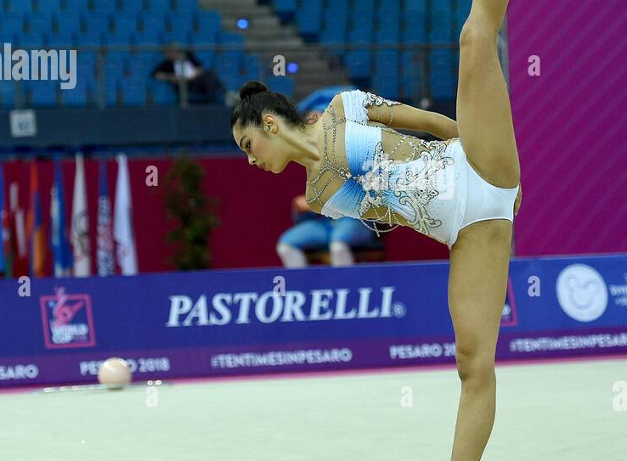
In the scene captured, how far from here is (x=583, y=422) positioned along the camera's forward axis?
885cm

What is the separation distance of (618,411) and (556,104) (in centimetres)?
664

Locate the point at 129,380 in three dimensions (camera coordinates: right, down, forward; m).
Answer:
(-1.40, 1.15, 11.82)

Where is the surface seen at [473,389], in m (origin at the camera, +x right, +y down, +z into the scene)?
(0.60, 0.60, 5.76)

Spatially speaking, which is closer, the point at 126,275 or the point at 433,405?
the point at 433,405

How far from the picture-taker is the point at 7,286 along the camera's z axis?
11938 millimetres

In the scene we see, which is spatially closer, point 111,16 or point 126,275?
point 126,275

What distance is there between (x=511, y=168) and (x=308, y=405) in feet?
15.2

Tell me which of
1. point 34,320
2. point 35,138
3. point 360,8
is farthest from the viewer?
point 360,8

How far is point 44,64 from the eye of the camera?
63.3 feet

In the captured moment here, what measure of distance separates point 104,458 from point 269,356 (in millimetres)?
4408

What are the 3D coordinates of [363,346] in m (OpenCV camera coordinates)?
(0.40, 0.95, 12.45)

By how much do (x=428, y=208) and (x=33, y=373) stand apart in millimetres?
6731

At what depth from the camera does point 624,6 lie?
1532 cm

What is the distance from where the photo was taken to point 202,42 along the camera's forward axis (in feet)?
68.9

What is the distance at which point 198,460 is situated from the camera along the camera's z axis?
7835 millimetres

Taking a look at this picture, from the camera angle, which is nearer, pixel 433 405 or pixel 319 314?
pixel 433 405

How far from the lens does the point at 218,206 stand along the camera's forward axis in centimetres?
1736

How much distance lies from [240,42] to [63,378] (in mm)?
10813

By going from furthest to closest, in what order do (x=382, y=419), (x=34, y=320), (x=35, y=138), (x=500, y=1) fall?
(x=35, y=138)
(x=34, y=320)
(x=382, y=419)
(x=500, y=1)

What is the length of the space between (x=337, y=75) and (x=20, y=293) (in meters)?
9.47

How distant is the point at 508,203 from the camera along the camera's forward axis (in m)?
5.93

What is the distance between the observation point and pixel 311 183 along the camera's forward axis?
236 inches
